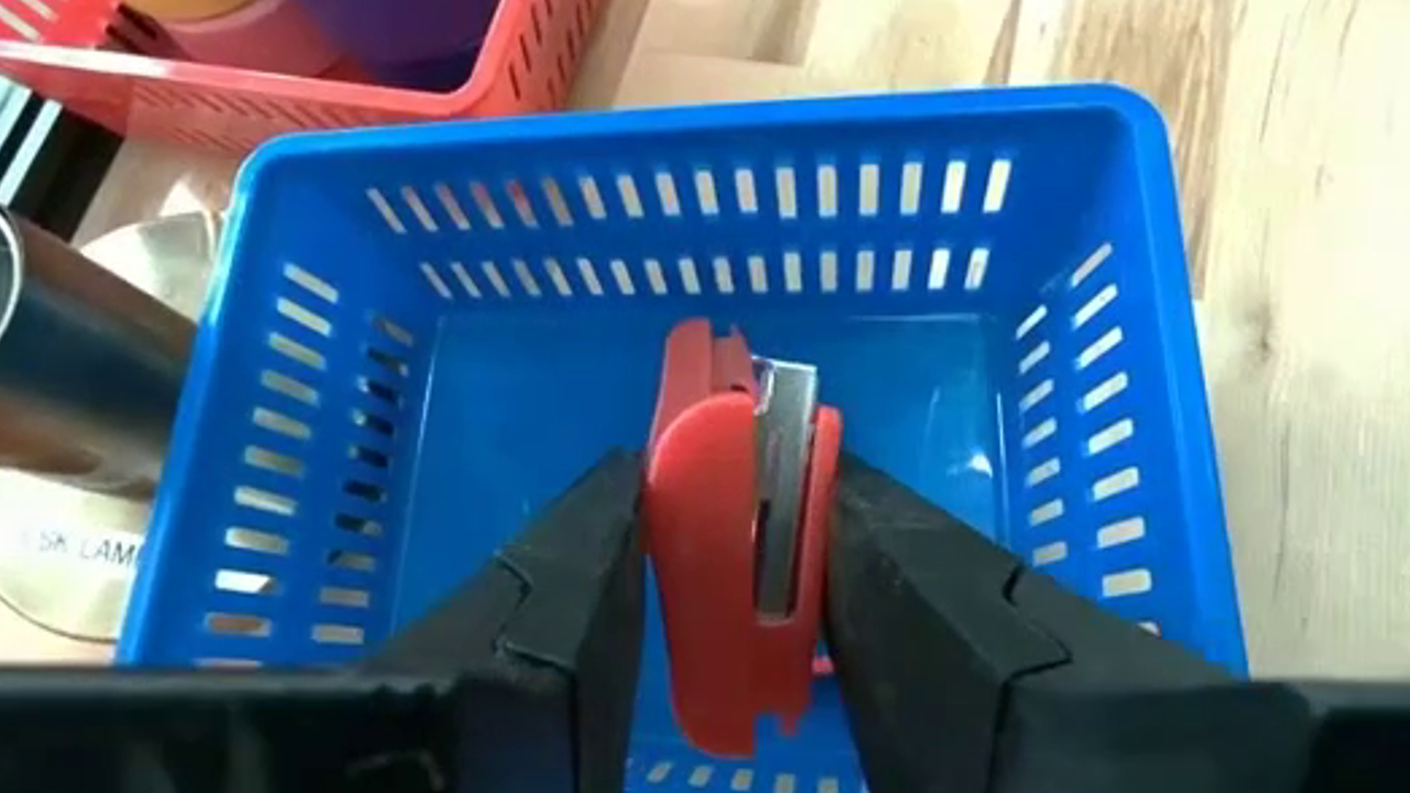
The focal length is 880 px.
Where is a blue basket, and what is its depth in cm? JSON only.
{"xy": [1106, 403], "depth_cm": 13.1}
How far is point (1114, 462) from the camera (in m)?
0.128
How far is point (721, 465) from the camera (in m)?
0.092
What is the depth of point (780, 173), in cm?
14.7
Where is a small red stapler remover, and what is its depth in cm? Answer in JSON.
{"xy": [710, 535], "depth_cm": 9.3}
